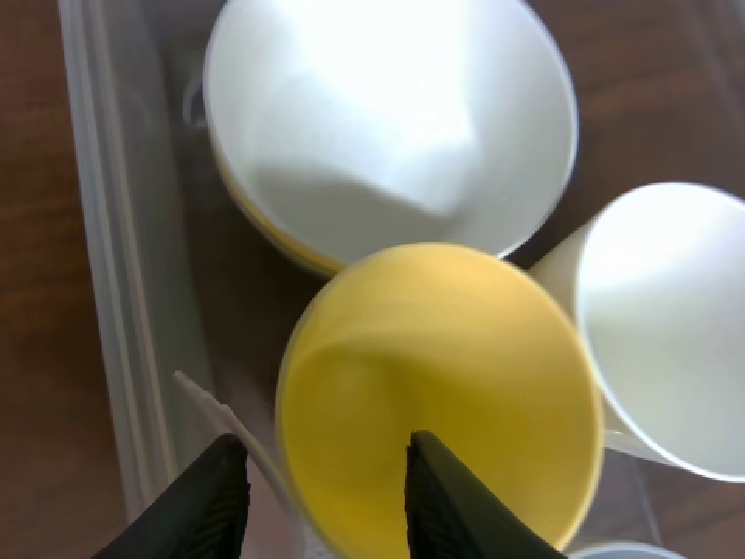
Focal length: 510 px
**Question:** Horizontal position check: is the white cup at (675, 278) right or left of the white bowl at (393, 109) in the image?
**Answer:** right

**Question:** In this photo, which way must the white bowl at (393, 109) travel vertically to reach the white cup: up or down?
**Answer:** down

